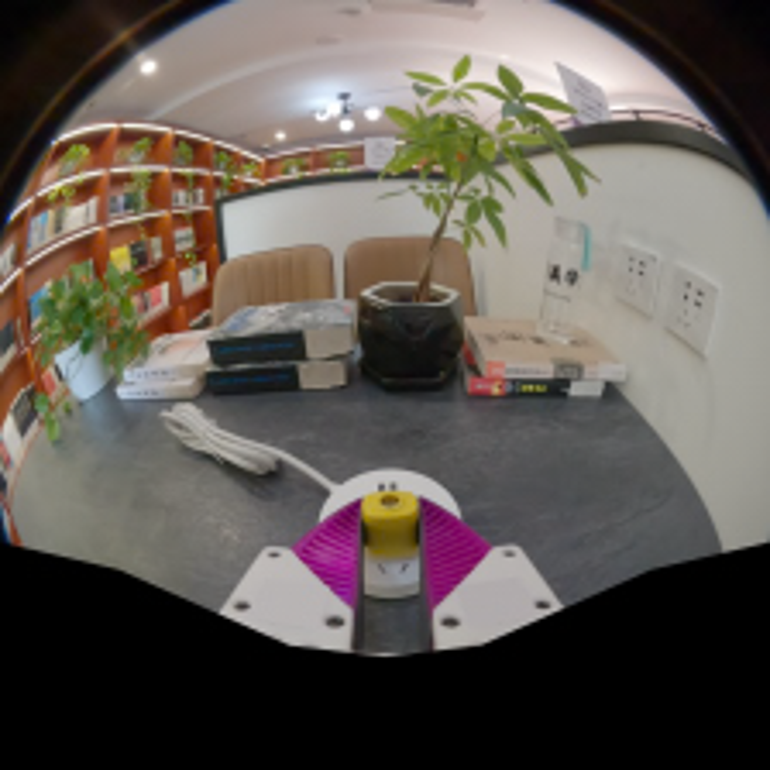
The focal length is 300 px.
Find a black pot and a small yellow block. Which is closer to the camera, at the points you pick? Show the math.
Black pot: at (403, 342), depth ≈ 33.8 cm
Small yellow block: at (390, 517), depth ≈ 13.0 cm
Compare the depths: 13.0 < 33.8
Answer: small yellow block
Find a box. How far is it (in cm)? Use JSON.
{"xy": [314, 331], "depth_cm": 36.0}
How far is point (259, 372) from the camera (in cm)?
37.7
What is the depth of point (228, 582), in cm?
16.7
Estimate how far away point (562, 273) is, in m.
0.341
